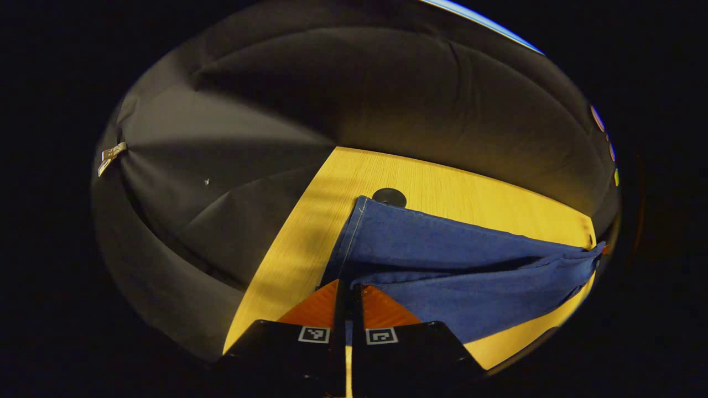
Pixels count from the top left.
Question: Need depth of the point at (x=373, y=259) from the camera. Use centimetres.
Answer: It's about 20.5 cm away.

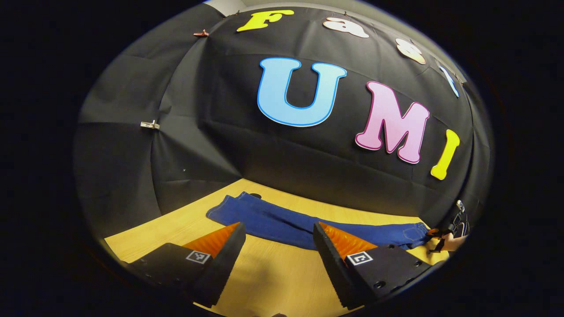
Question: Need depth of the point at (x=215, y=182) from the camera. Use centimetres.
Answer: It's about 68.8 cm away.

